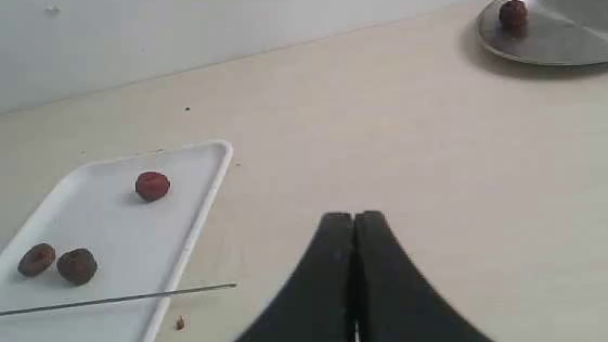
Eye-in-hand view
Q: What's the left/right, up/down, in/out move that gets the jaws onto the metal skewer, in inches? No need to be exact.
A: 3 to the left / 7 down / 8 forward
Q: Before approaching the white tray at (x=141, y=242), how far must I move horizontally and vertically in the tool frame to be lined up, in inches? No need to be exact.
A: 6 to the left / 7 down
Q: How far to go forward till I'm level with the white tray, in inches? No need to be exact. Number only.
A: 11
